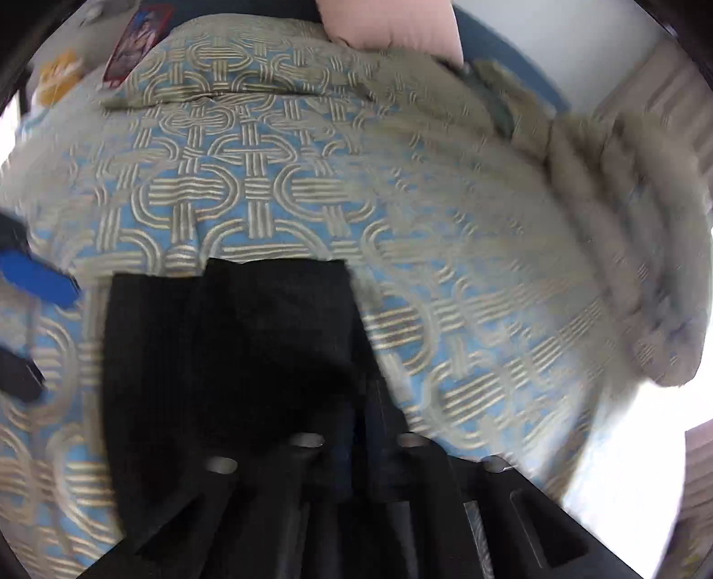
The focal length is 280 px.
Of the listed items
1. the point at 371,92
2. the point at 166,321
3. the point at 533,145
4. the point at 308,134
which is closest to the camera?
the point at 166,321

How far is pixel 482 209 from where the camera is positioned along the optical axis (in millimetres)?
283

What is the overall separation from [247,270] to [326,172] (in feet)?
0.39

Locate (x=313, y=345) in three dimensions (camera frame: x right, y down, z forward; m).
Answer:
(-0.020, 0.025, 0.125)

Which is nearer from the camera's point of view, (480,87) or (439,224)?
(439,224)

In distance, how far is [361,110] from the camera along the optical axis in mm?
299

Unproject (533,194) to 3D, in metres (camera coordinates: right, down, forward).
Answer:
(0.314, -0.177, 0.404)

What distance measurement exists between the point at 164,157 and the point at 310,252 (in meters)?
0.15

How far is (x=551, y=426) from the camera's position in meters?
0.17

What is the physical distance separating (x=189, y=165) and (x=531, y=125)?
0.71m

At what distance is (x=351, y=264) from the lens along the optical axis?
0.17 m

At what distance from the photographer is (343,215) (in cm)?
19.5

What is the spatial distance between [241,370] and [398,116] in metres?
0.36

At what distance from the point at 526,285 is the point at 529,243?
8.6 centimetres

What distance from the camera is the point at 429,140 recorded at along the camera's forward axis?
32.2 centimetres

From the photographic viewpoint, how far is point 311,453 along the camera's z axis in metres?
0.07

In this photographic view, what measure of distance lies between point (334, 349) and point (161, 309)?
0.09 m

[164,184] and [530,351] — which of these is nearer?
[164,184]

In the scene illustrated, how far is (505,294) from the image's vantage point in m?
0.22

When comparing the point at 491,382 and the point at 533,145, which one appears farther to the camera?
the point at 533,145

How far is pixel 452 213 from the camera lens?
0.25 m

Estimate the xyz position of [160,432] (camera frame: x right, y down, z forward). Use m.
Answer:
(-0.087, 0.060, 0.088)

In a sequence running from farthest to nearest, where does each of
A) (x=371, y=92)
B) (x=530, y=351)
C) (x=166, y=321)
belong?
1. (x=371, y=92)
2. (x=530, y=351)
3. (x=166, y=321)
